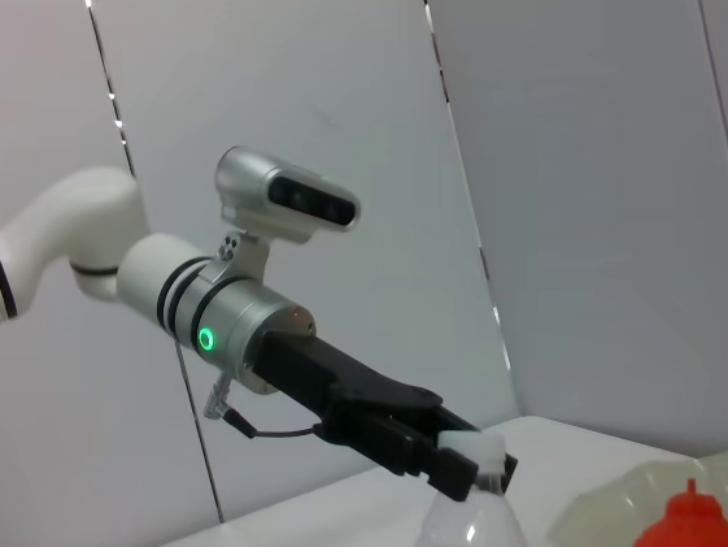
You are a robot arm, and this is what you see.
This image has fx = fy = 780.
- Estimate depth: the spot at (349, 173). (in centimetres)
- 96.1cm
- Could you estimate how far the spot at (140, 350) is from the camera? (in centimetres)
- 88.1cm
- Depth of the spot at (42, 354) from the viewer? (in centimetres)
- 84.4cm
- Depth to the spot at (191, 237), please. (in centimetres)
- 89.7cm
